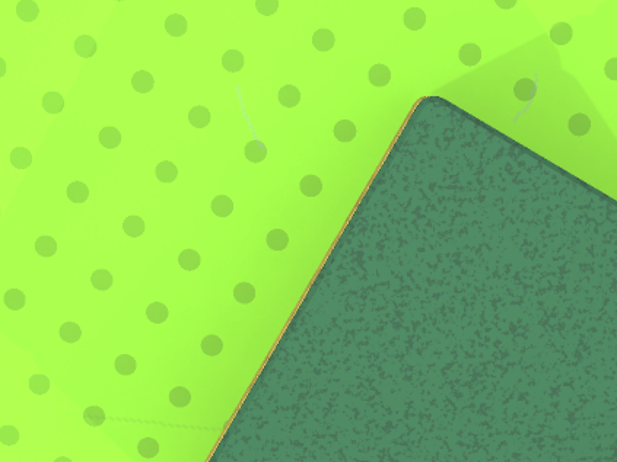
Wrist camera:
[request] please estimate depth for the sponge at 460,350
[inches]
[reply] The sponge at 460,350 sits about 6.0 in away.
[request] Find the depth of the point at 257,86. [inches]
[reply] Close to 6.8 in.
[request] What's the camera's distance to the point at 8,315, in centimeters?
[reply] 18.6 cm from the camera.
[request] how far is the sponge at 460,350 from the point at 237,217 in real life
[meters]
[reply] approx 0.055 m
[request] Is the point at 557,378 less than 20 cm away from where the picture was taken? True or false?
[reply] True.
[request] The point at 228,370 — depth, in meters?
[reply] 0.184 m, roughly.
